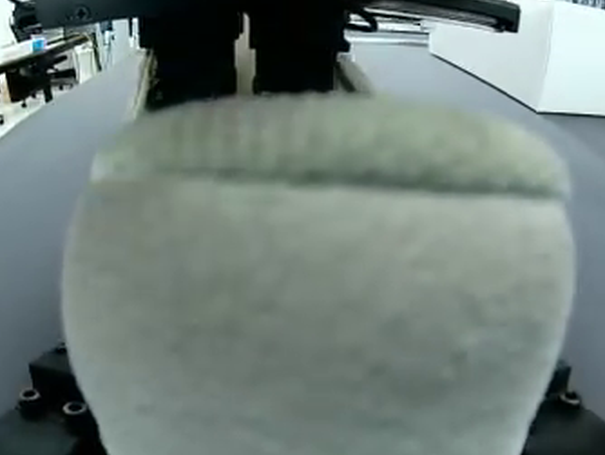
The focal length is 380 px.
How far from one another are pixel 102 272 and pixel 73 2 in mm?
71

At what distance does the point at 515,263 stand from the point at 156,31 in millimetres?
90

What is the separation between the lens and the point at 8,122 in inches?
115.94

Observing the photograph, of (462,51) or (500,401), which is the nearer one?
(500,401)

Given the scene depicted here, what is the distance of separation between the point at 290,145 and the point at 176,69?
0.06 meters

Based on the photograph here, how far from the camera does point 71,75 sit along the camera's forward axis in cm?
329.3

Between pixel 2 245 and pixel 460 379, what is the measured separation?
0.27 m

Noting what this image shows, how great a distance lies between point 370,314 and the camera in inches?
1.63

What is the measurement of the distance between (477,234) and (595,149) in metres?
0.40

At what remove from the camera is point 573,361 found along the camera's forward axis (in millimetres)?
128

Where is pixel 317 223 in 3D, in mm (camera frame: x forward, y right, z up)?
(43, 2, 0)

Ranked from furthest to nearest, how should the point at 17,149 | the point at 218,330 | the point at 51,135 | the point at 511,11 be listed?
1. the point at 51,135
2. the point at 17,149
3. the point at 511,11
4. the point at 218,330

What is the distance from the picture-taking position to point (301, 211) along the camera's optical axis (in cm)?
4.4

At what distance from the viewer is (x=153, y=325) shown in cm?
4.3

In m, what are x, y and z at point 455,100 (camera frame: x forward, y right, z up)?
(0.417, 0.187, 0.151)

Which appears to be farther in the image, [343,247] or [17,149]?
[17,149]

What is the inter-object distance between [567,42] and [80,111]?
0.62 m

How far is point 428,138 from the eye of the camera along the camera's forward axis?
45mm

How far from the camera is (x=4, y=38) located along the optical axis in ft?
10.79

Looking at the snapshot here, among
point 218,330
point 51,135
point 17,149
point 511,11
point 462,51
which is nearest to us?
point 218,330

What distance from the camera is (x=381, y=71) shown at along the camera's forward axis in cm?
53.2

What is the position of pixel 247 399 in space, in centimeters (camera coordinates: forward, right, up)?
(4.2, -0.6, -2.1)

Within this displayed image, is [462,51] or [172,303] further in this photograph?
[462,51]
